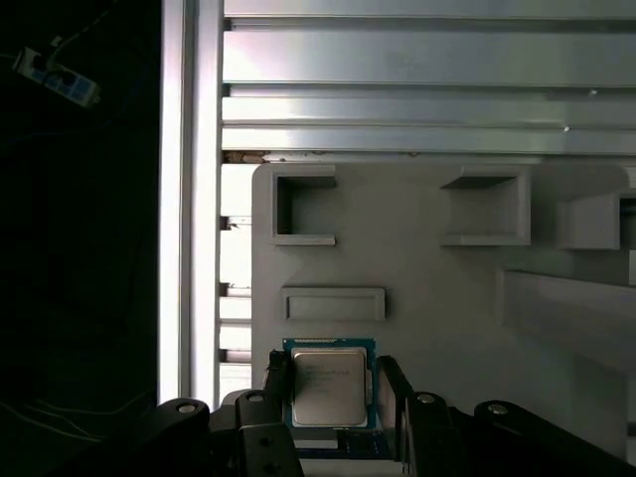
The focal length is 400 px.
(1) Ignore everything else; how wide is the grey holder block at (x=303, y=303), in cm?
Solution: That'd be about 1.8 cm.
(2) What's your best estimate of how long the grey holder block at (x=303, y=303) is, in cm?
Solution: It measures roughly 5.5 cm.
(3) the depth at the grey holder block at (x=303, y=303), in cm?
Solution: I'd say 22.0 cm.
